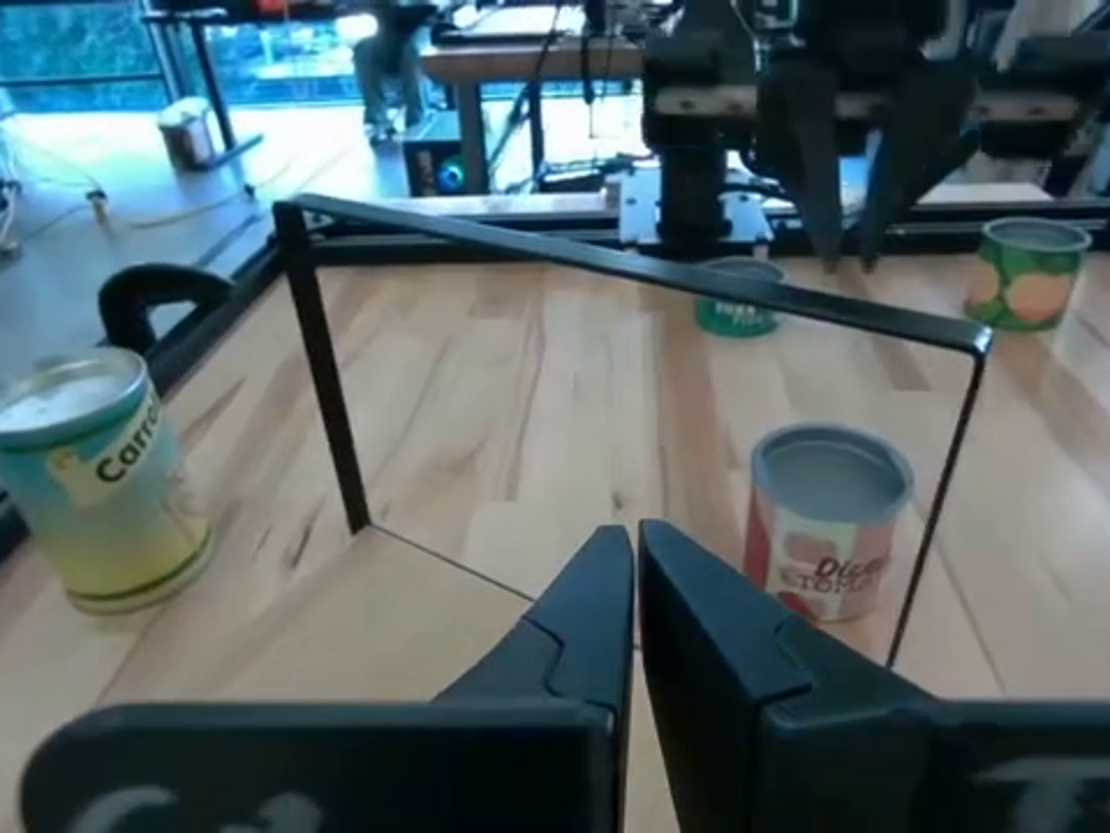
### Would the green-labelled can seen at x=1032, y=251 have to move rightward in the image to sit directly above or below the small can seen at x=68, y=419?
no

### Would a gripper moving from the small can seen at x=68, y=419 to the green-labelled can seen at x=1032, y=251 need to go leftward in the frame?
no

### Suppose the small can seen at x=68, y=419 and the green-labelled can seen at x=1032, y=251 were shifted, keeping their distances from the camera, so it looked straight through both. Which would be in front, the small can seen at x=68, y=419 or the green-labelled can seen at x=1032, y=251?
the small can

